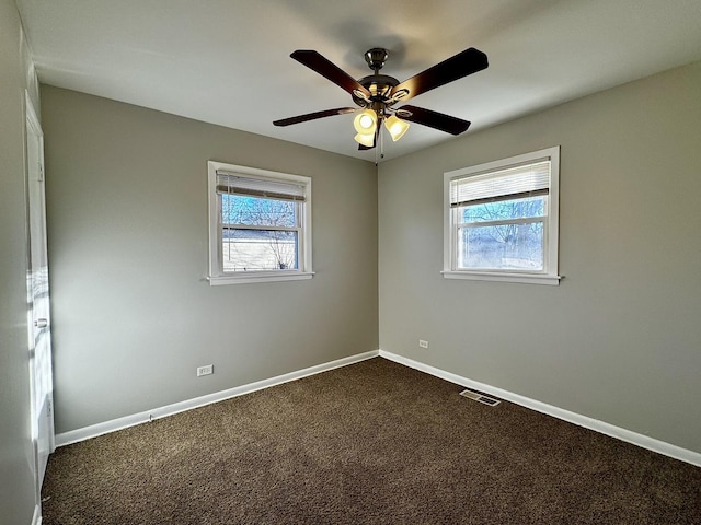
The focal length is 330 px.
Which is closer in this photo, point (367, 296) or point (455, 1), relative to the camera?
point (455, 1)

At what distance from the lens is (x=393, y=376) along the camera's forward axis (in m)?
3.73

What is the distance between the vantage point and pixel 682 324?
222cm

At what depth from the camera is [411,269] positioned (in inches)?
159

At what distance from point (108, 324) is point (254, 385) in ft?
4.71

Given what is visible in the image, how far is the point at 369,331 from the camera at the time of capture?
4.41m

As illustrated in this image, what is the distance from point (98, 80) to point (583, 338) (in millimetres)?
4101

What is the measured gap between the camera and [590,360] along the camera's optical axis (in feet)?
8.62

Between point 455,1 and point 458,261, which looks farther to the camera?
point 458,261

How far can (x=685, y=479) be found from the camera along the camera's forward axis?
203 centimetres

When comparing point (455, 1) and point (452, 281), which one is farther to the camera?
point (452, 281)

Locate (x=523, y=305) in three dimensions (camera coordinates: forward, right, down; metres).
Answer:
(3.04, 1.57, 0.39)

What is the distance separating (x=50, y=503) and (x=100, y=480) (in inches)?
9.2

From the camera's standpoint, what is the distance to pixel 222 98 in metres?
2.62

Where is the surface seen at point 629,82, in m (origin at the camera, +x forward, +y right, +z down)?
(2.38, 1.99, -1.28)

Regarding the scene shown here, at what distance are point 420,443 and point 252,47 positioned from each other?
2.86 m

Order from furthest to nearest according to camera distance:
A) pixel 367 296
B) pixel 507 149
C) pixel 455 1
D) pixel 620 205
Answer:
pixel 367 296
pixel 507 149
pixel 620 205
pixel 455 1

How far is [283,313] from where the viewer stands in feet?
11.8

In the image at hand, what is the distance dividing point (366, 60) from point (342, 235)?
7.26ft

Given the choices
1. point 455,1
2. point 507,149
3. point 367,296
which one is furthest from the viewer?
point 367,296

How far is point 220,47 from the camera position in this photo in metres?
1.98

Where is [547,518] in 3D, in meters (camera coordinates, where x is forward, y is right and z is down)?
(1.74, 1.03, 1.34)

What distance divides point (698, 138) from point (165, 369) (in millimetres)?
4253
